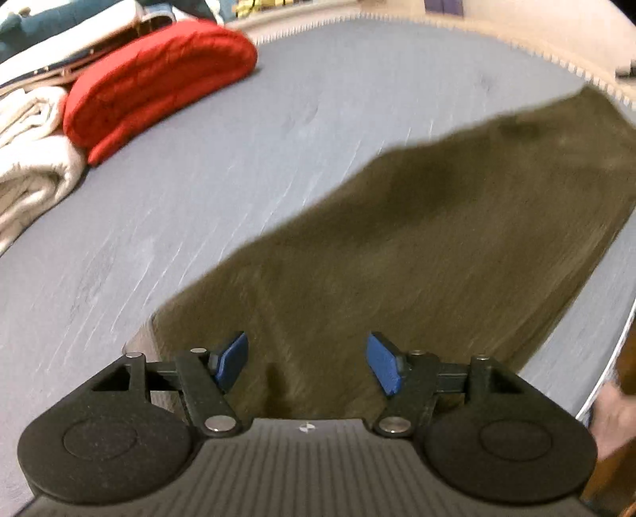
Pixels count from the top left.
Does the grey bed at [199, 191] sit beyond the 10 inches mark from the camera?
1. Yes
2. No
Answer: 1. Yes
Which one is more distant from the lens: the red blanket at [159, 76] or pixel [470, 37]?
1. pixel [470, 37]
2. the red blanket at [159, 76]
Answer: 1. pixel [470, 37]
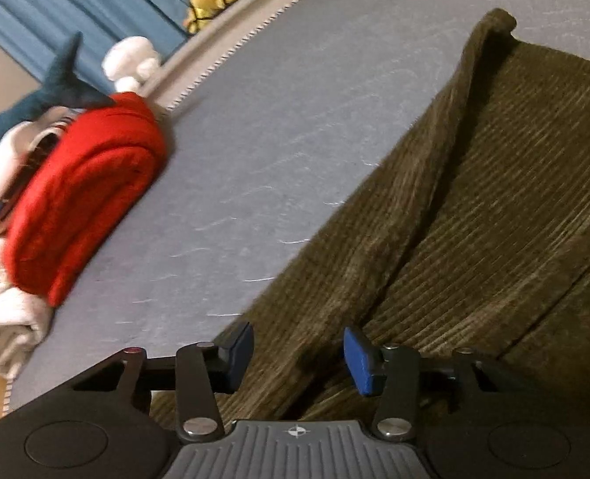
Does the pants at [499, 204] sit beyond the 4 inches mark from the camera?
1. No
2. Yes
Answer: 2. Yes
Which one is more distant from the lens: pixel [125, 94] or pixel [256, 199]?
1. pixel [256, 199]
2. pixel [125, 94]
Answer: 2. pixel [125, 94]
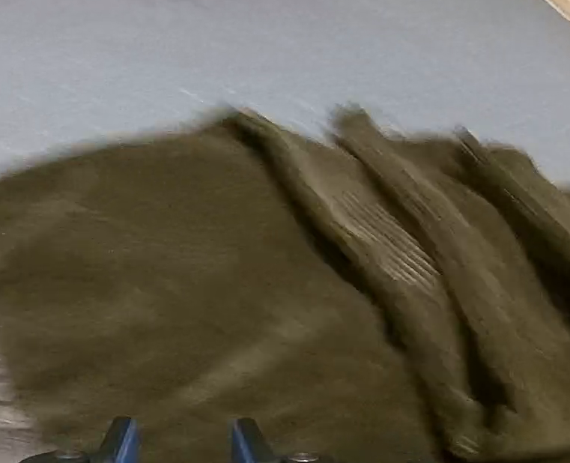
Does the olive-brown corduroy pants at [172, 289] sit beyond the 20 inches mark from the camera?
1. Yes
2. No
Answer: 2. No
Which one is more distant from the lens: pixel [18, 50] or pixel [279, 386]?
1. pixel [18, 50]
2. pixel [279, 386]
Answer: 1. pixel [18, 50]
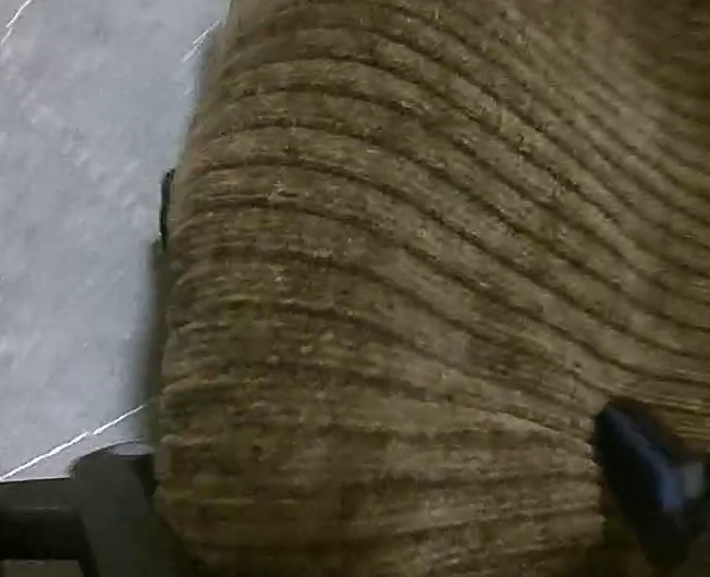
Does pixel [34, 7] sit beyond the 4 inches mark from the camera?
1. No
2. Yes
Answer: 2. Yes
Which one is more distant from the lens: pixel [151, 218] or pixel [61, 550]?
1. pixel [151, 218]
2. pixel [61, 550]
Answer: 1. pixel [151, 218]
